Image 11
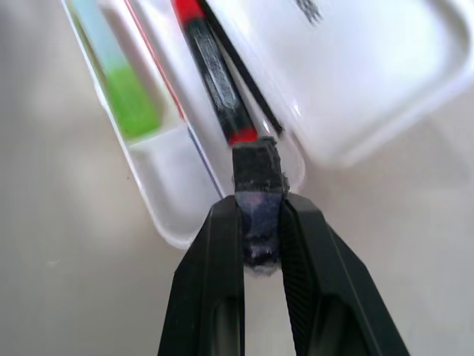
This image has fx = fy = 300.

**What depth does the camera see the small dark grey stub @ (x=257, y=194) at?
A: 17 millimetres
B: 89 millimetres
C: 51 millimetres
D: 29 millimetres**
B

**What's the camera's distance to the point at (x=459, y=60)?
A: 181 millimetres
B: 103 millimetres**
B

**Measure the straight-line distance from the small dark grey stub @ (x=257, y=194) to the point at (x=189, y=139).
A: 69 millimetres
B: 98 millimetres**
B

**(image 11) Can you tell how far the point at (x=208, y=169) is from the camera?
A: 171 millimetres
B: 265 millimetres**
A

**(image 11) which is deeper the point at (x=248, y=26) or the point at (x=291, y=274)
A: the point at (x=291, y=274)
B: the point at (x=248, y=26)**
B

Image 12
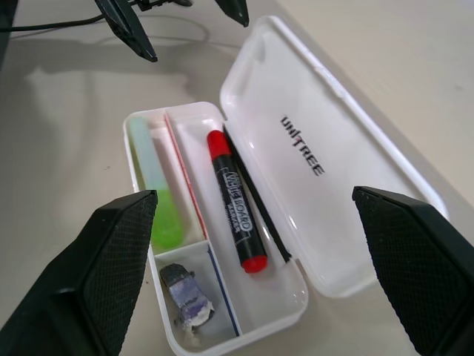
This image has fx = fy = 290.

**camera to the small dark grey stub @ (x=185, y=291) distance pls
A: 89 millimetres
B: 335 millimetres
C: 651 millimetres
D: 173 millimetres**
D

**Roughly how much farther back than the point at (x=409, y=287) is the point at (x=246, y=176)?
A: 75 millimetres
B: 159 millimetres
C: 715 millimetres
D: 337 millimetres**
B

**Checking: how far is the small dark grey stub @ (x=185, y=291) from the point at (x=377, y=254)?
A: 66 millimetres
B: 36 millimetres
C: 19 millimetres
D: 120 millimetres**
D

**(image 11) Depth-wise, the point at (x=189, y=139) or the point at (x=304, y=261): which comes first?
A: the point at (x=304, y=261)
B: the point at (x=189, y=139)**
A

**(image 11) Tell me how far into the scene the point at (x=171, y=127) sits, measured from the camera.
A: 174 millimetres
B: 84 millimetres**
A

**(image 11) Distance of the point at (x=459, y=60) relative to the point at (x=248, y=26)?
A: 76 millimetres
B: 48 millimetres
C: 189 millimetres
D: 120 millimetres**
D

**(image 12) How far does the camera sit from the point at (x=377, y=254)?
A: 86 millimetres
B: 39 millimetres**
A

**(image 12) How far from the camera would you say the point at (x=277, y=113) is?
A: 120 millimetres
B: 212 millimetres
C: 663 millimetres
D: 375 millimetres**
B

